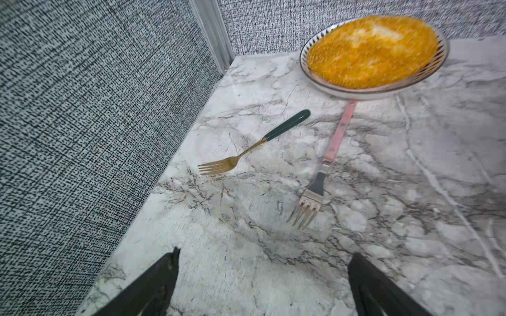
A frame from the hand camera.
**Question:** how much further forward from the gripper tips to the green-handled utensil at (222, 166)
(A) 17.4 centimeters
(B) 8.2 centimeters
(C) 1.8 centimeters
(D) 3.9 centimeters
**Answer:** (A)

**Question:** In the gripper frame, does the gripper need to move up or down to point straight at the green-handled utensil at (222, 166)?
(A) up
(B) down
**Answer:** (B)

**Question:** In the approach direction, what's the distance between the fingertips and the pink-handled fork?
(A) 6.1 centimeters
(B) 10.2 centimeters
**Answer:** (B)

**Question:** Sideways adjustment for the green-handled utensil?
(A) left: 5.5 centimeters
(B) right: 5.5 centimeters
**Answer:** (A)

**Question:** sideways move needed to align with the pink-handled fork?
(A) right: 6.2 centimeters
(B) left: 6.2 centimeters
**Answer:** (A)

